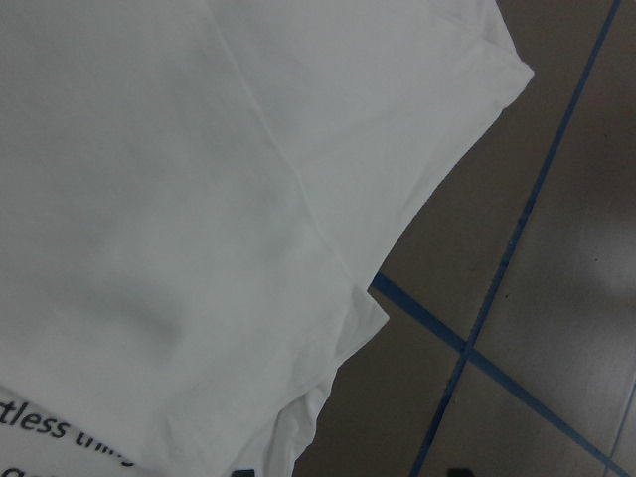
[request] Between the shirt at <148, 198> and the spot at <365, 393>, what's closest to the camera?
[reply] That would be the shirt at <148, 198>.
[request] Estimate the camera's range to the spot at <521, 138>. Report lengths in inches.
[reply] Somewhere near 13.8 inches.
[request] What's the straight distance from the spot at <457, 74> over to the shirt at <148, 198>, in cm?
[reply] The distance is about 20.2 centimeters.
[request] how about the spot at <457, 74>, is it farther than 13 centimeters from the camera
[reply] Yes
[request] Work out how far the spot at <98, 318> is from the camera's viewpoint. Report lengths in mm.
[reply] Looks like 173 millimeters.
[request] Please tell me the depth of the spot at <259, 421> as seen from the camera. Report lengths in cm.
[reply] That's 22.1 centimeters.
